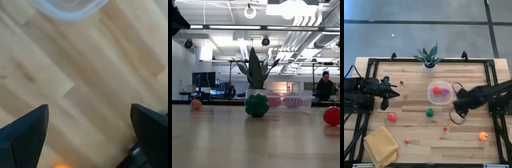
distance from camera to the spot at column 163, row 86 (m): 0.339
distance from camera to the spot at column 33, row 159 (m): 0.079
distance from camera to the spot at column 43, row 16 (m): 0.270
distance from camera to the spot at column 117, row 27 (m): 0.297
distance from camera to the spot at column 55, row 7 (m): 0.271
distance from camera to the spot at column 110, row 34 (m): 0.299
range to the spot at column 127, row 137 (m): 0.348
